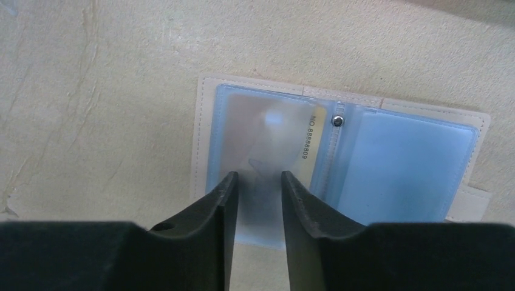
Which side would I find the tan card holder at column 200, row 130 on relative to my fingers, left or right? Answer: Left
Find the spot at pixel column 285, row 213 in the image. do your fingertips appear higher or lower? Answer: Higher
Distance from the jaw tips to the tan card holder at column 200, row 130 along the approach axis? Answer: Roughly 0.026 m
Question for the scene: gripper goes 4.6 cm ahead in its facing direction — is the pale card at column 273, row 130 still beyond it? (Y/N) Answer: N
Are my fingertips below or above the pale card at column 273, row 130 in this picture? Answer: Below
